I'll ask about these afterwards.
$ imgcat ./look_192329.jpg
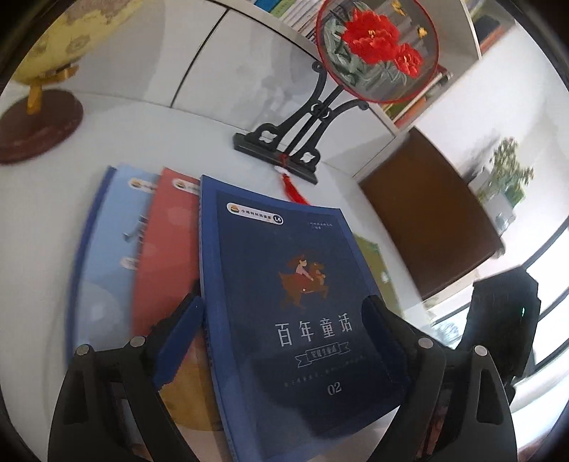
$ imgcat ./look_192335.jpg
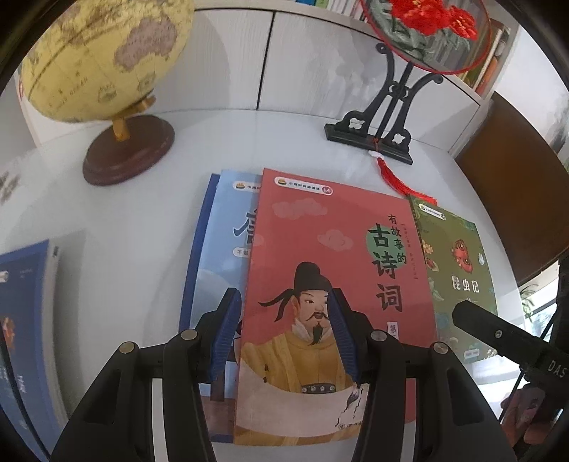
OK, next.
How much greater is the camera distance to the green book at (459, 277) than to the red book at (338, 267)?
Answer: The green book at (459, 277) sits 4.0 centimetres further back.
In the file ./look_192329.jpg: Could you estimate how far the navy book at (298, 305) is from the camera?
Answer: About 15.1 centimetres from the camera.
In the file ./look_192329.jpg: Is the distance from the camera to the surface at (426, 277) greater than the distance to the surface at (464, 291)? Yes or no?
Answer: no
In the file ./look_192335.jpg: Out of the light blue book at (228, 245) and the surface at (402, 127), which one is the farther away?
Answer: The surface at (402, 127).
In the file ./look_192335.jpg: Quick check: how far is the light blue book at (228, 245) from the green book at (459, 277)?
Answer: approx 26.9 centimetres
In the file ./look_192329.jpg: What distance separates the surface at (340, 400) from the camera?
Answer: Roughly 11.4 centimetres.
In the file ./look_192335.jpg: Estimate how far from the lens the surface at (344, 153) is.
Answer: Its depth is about 28.3 centimetres.
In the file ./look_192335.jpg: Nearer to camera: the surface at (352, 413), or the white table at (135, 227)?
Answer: That's the surface at (352, 413).
